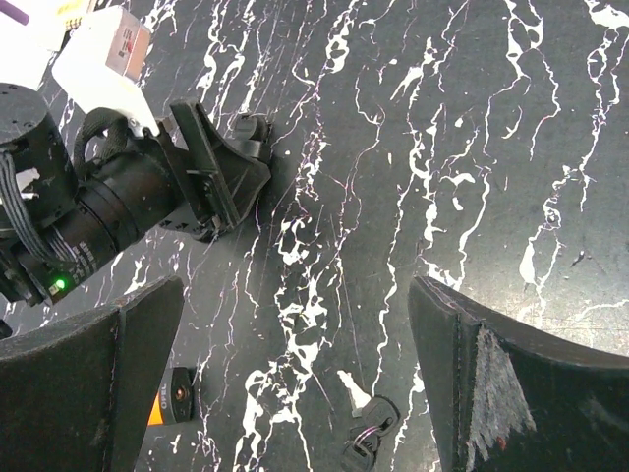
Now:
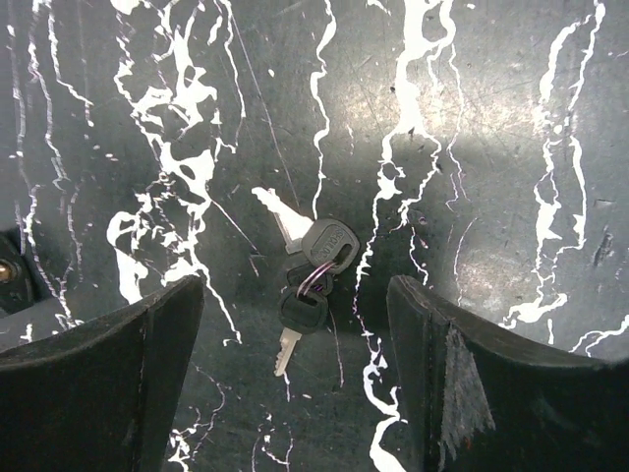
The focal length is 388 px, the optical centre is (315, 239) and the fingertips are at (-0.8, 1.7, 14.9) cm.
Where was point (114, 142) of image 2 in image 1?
[265, 328]
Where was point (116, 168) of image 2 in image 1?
[262, 343]
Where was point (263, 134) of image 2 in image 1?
[349, 339]
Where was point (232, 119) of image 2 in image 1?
[333, 328]
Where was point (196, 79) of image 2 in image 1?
[317, 302]
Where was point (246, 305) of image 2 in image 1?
[320, 449]
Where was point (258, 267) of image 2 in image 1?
[333, 423]
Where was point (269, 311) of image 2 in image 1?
[335, 457]
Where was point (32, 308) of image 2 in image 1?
[186, 423]
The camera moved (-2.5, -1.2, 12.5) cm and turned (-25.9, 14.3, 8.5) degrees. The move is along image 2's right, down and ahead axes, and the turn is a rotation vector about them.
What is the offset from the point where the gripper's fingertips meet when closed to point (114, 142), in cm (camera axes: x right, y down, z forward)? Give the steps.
In image 1: (265, 328)
Lens distortion: small
With the camera's turn undone = (265, 328) rotated by (25.9, -14.3, -8.5) degrees = (162, 164)
Shift in x = 162 − 114 = 48 px
Pixels from centre = 162 − 315 = -153 px
Depth = (focal length × move right − pixels from centre × move ahead) ÷ shift = (388 × (-2.5) − (-153) × 12.5) ÷ 48 = (-970 − (-1912.5)) ÷ 48 = 942.5 ÷ 48 = 19.6 cm
Right of the camera ≈ -10.3 cm
Down from the camera ≈ -5.0 cm
Offset = (right, down, depth) − fingertips = (-10.3, -5.0, 19.6) − (-0.8, 1.7, 14.9) = (-9.5, -6.7, 4.7) cm
Between the fingers? no
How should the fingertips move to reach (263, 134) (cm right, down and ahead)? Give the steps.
In image 1: (349, 339)
Lens distortion: small, but the parallax is too slight for a reliable depth
Depth ≈ 17.2 cm
Right of the camera = (x − centre x) × depth ÷ focal length = (263 − 315) × 17.2 ÷ 388 = -2.3 cm
Down from the camera = (y − centre y) × depth ÷ focal length = (134 − 239) × 17.2 ÷ 388 = -4.7 cm
Offset = (right, down, depth) − fingertips = (-2.3, -4.7, 17.2) − (-0.8, 1.7, 14.9) = (-1.5, -6.4, 2.3) cm
Between the fingers? no
